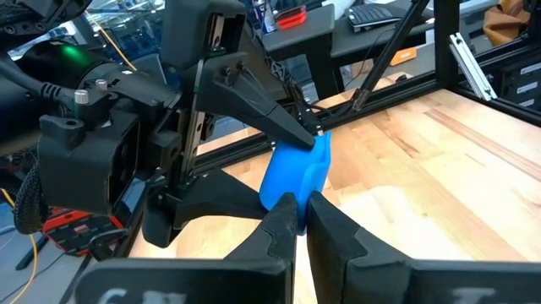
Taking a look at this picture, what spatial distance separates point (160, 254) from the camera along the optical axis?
466 millimetres

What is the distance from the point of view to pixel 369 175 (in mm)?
464

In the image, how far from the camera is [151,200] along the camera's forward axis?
0.21 metres

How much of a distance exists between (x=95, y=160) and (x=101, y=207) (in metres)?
0.03

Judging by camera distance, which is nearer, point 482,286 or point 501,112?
point 482,286

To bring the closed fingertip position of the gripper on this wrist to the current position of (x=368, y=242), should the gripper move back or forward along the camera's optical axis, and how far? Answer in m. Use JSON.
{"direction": "back", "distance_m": 0.044}

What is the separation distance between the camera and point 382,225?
1.221 feet

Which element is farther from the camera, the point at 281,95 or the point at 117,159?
the point at 281,95

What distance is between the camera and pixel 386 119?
596mm

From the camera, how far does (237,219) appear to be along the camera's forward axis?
1.559 ft

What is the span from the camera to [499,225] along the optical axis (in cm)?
32.2

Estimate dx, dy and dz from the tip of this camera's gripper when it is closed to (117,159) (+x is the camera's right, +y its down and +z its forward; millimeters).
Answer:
(-92, -17, 35)

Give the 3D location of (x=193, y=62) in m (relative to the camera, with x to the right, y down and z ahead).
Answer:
(-0.046, -0.054, 0.158)

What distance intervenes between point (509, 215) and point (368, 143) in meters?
0.26

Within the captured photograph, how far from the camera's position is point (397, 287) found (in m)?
0.04

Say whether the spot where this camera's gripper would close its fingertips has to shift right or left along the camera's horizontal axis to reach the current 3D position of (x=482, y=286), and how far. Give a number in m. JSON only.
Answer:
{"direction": "right", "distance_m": 0.017}

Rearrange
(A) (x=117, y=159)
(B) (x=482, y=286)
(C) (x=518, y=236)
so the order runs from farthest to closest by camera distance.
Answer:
(C) (x=518, y=236), (A) (x=117, y=159), (B) (x=482, y=286)

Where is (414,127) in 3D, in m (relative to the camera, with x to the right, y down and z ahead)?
(0.277, -0.053, 0.534)

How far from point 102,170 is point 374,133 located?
20.63 inches

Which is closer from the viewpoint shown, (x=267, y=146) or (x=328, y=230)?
(x=328, y=230)

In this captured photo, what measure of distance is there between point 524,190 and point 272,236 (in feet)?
1.41

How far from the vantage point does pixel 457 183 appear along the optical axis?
390mm

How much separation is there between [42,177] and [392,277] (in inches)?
6.71

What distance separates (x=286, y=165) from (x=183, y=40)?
0.319 ft

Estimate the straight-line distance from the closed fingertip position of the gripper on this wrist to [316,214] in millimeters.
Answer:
26

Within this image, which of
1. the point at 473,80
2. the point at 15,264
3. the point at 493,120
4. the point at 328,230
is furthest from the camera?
the point at 15,264

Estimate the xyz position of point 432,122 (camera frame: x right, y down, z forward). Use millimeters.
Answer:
(310, -65, 530)
